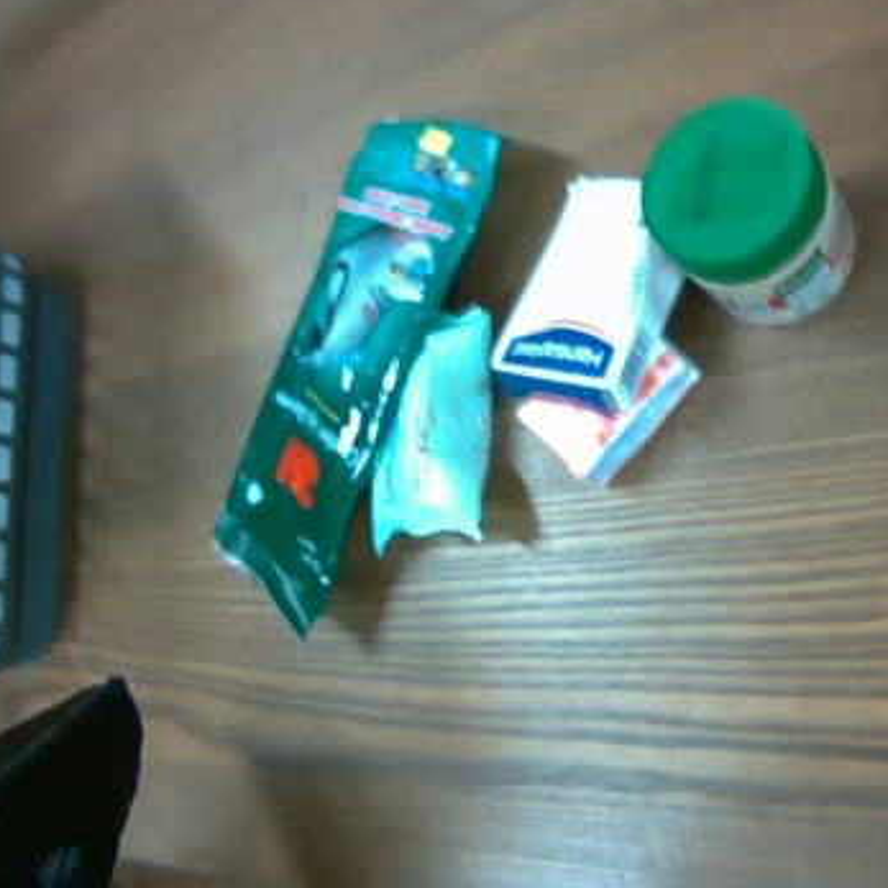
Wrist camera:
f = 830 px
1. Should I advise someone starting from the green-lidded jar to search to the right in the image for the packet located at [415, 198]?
No.
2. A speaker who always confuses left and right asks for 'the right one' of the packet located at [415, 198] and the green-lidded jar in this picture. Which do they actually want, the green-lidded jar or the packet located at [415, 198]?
The packet.
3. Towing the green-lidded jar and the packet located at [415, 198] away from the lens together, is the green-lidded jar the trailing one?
Yes.
